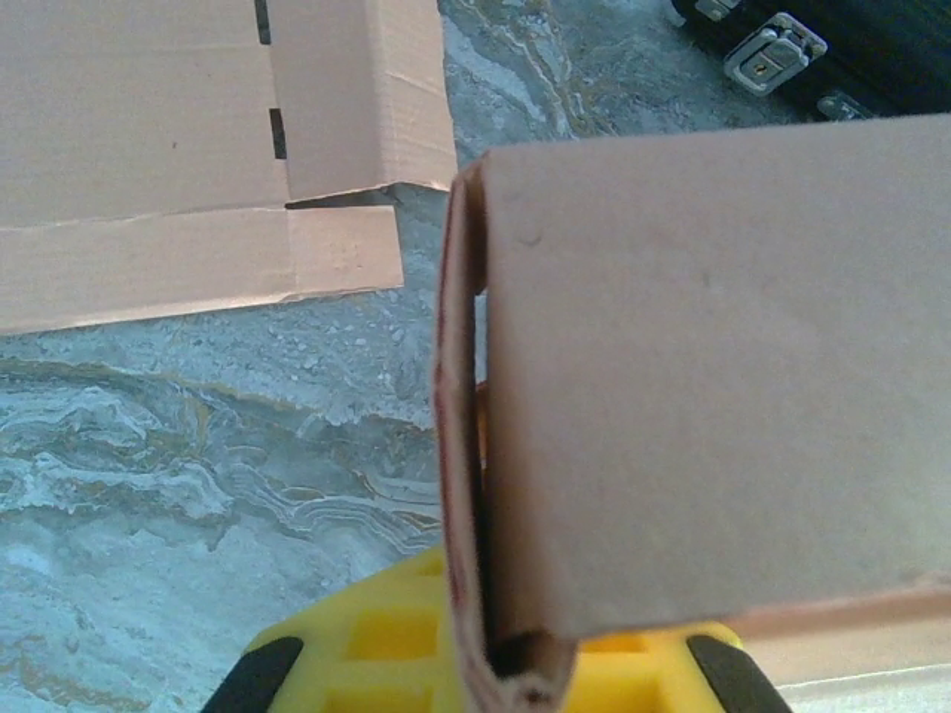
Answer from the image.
Query: Say how far the tool tip is from the box at column 715, row 372.
(A) 3 cm
(B) 1 cm
(C) 6 cm
Result: (C) 6 cm
